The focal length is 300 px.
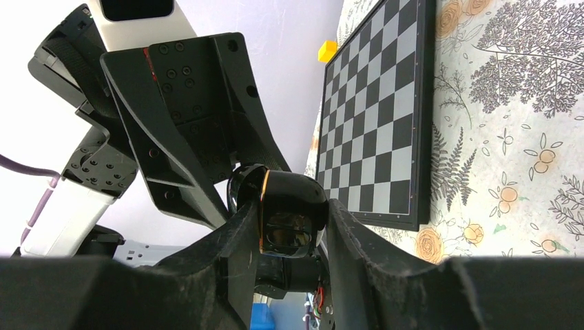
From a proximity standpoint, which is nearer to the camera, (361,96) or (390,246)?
(390,246)

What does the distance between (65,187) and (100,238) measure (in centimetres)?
15.2

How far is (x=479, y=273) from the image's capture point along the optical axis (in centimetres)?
3.2

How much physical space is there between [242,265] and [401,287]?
0.196ft

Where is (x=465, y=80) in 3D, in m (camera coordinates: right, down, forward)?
(0.159, -0.082, 0.275)

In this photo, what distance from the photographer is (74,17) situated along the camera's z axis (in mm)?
212

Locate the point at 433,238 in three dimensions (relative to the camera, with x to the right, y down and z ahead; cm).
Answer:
(13.5, 6.9, 28.8)

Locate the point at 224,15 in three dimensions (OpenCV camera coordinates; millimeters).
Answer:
(-153, -331, 639)

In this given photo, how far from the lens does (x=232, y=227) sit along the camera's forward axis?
0.332 feet

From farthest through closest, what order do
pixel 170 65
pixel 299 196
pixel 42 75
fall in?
pixel 42 75 > pixel 170 65 > pixel 299 196

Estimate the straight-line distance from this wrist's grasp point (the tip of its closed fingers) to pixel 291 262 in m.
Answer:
0.392

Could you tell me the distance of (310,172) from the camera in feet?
2.283

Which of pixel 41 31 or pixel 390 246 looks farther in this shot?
pixel 41 31

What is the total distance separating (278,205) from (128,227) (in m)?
0.754

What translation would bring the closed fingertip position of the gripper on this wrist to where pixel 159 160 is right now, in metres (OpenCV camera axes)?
(-0.084, -0.023, 0.037)

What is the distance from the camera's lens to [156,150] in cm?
18.5

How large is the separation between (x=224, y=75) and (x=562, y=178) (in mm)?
226

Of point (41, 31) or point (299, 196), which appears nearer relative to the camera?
point (299, 196)

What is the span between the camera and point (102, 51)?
0.223 m

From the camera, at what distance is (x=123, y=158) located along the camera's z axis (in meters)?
0.274

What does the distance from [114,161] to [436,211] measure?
31.2 centimetres

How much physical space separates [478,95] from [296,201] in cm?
22.0

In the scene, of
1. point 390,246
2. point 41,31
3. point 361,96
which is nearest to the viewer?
point 390,246

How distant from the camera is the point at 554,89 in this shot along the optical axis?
0.199 metres

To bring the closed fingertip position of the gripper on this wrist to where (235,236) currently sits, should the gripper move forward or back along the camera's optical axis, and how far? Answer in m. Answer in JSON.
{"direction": "back", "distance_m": 0.056}

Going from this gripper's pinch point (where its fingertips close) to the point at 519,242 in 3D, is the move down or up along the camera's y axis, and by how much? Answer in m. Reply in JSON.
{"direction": "down", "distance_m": 0.034}

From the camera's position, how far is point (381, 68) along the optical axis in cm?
38.9
